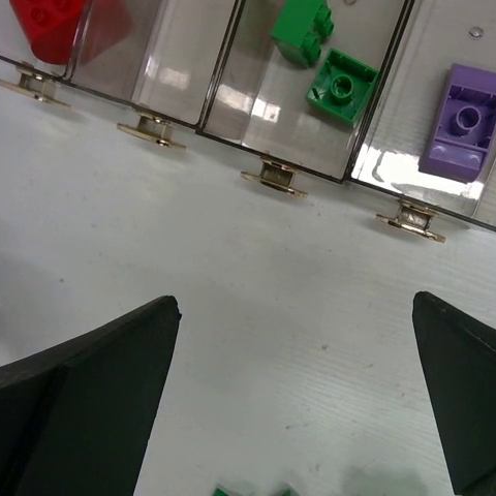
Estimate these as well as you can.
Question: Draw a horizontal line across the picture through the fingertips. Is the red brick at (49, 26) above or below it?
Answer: above

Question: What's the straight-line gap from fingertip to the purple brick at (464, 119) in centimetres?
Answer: 15.6 cm

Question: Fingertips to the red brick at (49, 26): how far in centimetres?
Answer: 22.9 cm

